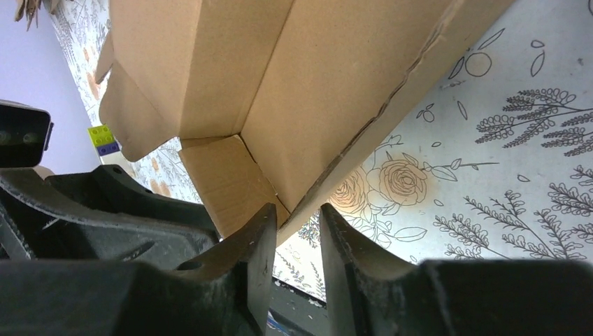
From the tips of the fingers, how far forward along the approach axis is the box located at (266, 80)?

81 mm.

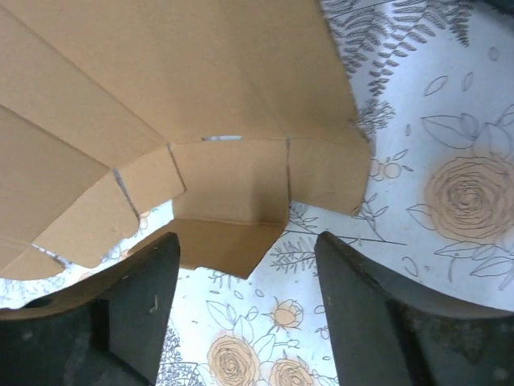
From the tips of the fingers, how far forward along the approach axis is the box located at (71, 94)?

86 mm.

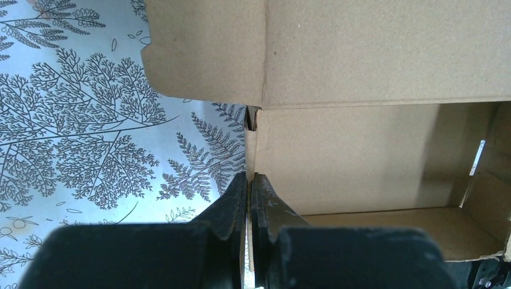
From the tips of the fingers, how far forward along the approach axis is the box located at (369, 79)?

8 mm.

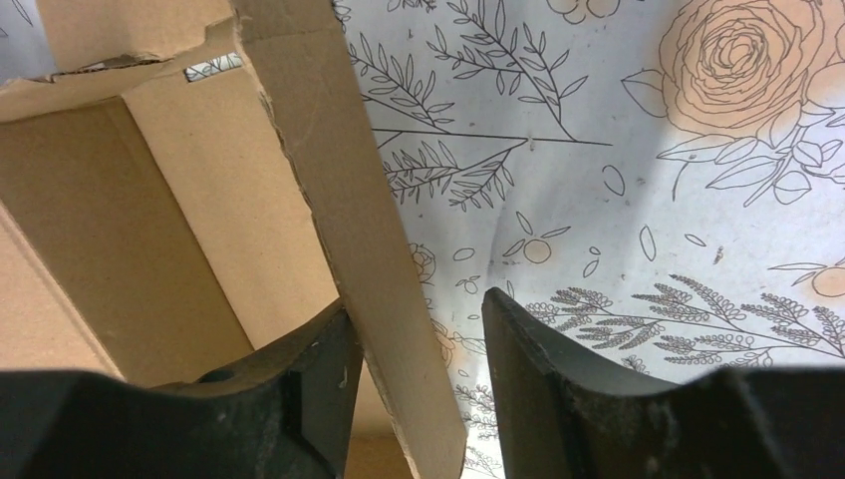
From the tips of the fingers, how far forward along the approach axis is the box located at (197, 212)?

37 mm.

